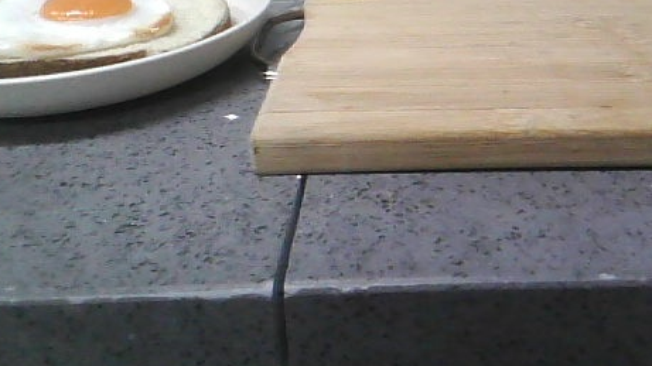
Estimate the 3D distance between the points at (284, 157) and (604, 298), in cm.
12.1
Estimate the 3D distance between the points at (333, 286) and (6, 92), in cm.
15.7
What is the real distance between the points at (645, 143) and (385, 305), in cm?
11.5
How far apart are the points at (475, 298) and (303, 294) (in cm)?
5.1
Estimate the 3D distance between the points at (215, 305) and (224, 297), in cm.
0.4
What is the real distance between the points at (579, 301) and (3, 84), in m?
0.22
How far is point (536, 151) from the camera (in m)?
0.26
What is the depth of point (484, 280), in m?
0.21
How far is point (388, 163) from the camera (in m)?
0.26
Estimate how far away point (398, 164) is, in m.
0.26
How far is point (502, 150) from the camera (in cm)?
25.7
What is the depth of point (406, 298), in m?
0.21
